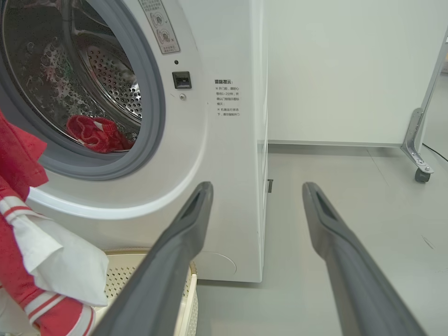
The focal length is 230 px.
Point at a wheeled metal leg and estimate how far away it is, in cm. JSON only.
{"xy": [423, 171], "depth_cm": 76.7}
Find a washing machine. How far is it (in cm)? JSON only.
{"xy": [152, 64], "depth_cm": 26.5}
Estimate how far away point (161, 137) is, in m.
0.319
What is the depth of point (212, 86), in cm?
25.6
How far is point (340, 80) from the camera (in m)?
0.783
